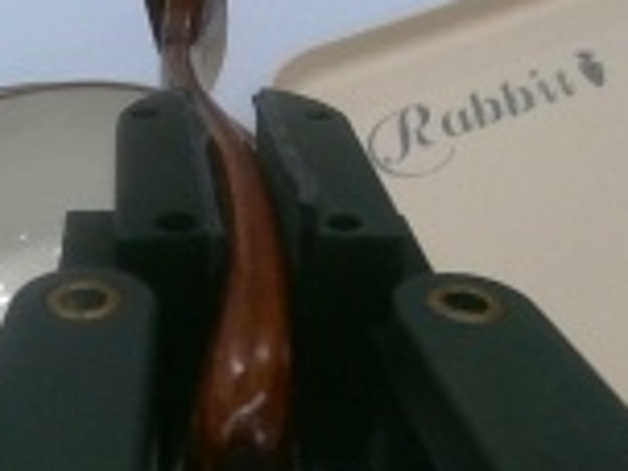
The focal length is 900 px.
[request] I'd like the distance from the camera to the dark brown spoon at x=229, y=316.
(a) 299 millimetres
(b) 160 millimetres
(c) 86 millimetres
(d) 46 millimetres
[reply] (c) 86 millimetres
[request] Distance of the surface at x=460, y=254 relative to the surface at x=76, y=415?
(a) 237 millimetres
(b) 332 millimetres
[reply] (a) 237 millimetres
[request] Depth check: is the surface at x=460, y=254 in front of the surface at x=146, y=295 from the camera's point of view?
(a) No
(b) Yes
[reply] (a) No
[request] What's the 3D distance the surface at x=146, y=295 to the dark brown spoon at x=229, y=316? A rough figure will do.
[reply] 11 millimetres
